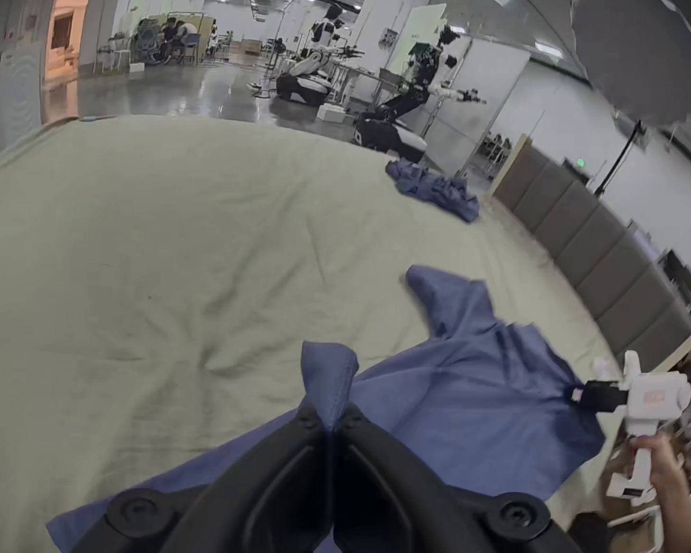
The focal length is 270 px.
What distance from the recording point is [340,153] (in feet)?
2.223

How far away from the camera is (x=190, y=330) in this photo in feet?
0.706

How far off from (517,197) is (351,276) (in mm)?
1159

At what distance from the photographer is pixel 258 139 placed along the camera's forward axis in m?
0.526

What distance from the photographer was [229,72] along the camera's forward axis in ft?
8.705

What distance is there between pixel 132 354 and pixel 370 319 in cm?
26.5

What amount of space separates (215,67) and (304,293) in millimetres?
4080

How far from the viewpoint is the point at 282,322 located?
0.888ft

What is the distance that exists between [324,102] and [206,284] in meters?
3.318

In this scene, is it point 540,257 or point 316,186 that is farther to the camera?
point 540,257

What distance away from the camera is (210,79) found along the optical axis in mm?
2211

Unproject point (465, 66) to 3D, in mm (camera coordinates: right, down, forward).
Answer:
(1543, -2632, 2519)

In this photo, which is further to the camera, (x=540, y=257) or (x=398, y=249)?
(x=540, y=257)

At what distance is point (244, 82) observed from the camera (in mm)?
2477

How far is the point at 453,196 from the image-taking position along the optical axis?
0.785 metres

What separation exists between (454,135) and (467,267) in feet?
9.454

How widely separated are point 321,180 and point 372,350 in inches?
14.15

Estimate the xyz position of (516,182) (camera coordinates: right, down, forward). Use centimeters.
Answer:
(83.5, -45.9, 110.2)

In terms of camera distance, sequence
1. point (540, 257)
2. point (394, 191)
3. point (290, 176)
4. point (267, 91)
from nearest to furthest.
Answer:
point (290, 176) → point (394, 191) → point (540, 257) → point (267, 91)

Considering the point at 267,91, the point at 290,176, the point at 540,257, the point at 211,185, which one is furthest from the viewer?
the point at 267,91

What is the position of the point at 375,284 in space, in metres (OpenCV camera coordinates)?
(0.043, 0.011, 0.385)

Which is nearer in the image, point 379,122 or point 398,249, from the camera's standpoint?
point 398,249

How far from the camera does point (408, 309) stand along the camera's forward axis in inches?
15.23
